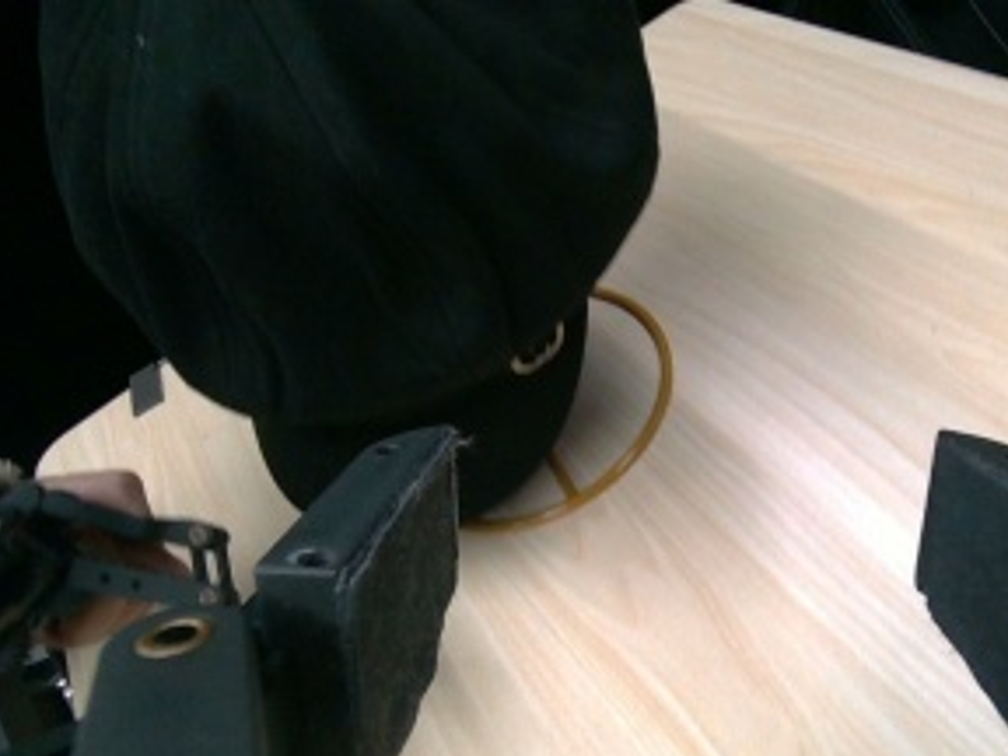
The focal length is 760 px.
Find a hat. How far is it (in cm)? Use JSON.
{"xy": [355, 169], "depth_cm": 20.8}
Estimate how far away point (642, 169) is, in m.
0.247
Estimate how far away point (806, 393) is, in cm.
34.8
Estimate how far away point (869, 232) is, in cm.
39.4
